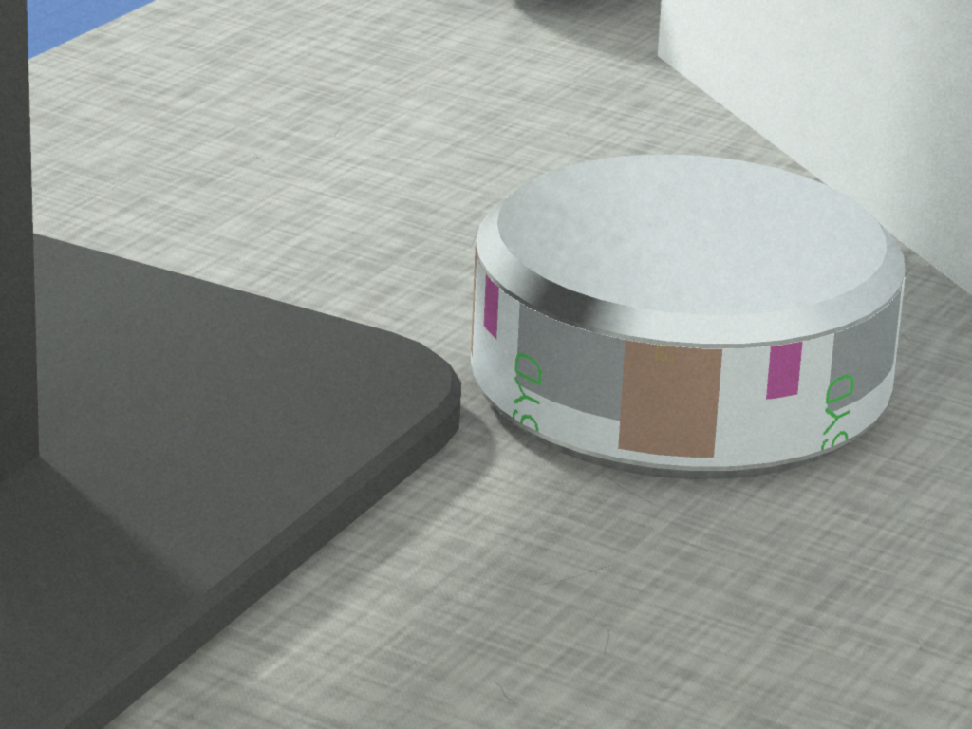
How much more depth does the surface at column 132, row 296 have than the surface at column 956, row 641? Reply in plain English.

Subtracting the depth of the surface at column 956, row 641 from that of the surface at column 132, row 296 gives 3.5 inches.

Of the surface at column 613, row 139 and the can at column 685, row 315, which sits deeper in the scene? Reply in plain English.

Of the two, the surface at column 613, row 139 and the can at column 685, row 315, the farther is the surface at column 613, row 139.

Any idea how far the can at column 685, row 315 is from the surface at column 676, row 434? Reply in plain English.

The distance separating the can at column 685, row 315 and the surface at column 676, row 434 is roughly 0.9 inches.

